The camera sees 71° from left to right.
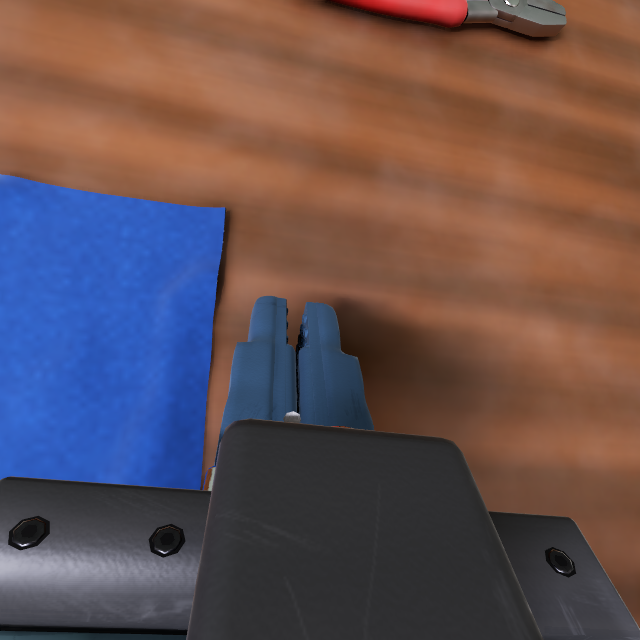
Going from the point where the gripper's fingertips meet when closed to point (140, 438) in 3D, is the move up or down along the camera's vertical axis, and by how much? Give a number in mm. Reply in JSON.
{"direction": "down", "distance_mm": 41}

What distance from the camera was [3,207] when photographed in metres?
0.182

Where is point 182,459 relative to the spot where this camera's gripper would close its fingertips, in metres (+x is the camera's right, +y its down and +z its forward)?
(-0.044, 0.051, 0.019)

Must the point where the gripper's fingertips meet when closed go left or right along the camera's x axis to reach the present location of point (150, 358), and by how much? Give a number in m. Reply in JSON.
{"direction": "left", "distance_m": 0.059}

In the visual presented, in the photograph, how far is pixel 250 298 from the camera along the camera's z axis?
0.202m

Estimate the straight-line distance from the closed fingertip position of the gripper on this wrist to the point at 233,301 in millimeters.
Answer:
52

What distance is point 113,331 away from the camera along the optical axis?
18.4 cm

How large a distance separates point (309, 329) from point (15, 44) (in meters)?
0.196

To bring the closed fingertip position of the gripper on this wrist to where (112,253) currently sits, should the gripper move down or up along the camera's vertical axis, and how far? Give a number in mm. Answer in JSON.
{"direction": "up", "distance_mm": 33}

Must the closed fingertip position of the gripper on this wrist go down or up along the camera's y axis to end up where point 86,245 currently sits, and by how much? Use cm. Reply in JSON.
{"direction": "up", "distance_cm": 3.6}

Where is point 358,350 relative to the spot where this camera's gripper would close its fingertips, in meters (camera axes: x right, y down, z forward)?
(0.029, 0.010, 0.052)

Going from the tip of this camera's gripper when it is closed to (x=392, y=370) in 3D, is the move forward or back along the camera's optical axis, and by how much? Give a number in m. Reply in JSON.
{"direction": "forward", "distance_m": 0.054}

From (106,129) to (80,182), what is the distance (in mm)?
29

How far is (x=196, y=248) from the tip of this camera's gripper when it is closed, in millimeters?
71

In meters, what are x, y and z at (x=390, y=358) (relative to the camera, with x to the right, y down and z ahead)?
(0.034, 0.018, 0.213)

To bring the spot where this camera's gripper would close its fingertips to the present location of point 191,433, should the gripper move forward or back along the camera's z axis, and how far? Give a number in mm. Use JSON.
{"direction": "forward", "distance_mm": 23}

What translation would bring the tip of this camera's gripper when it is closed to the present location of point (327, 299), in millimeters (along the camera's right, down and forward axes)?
(14, -14, 54)

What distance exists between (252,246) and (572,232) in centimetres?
18.7

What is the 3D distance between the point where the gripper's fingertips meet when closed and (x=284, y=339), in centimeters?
2.9

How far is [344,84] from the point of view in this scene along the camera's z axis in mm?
242
